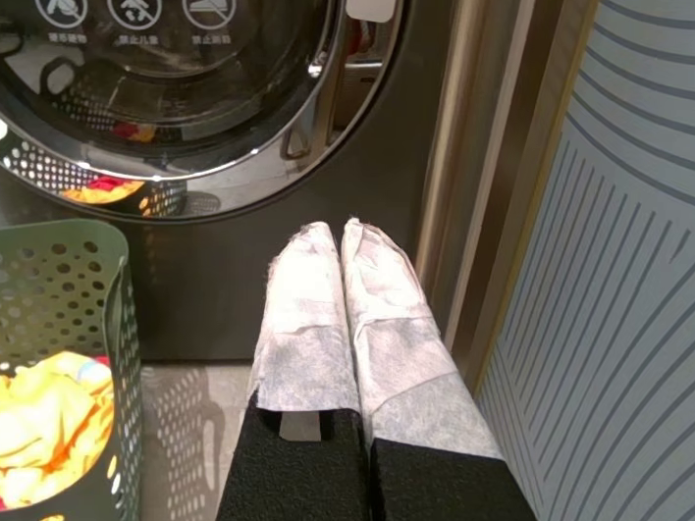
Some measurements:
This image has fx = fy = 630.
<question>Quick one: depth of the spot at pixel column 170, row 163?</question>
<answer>Roughly 69.1 centimetres.</answer>
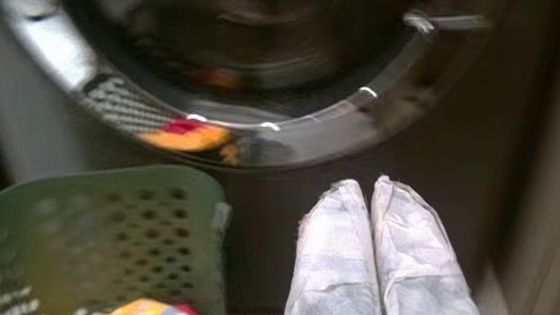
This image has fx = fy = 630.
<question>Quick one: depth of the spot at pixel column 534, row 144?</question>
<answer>Roughly 77.0 centimetres.</answer>
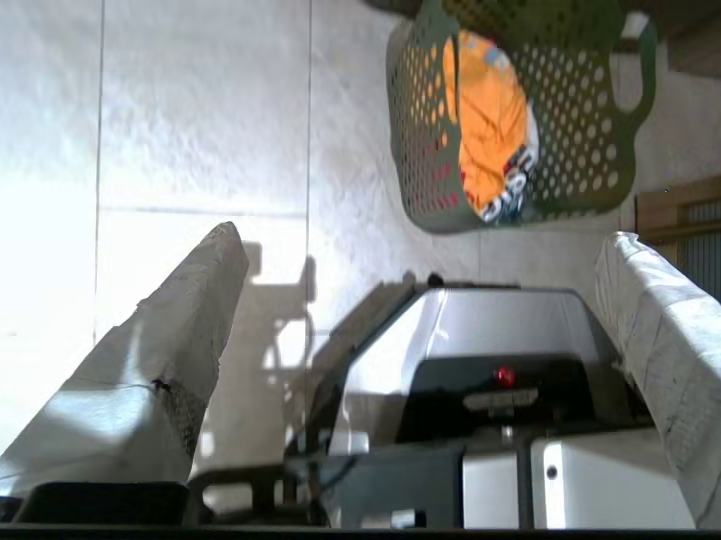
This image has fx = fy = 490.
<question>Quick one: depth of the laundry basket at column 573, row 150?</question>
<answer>Roughly 75.2 centimetres.</answer>
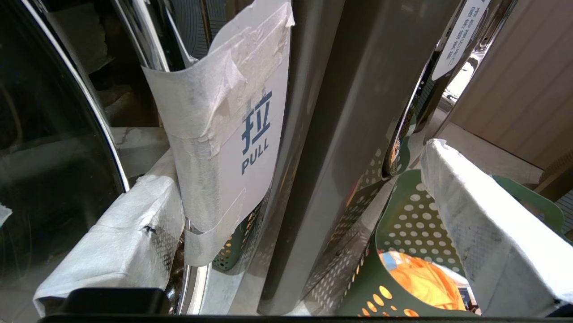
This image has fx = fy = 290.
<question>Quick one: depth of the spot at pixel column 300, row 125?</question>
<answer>Roughly 19.3 centimetres.</answer>
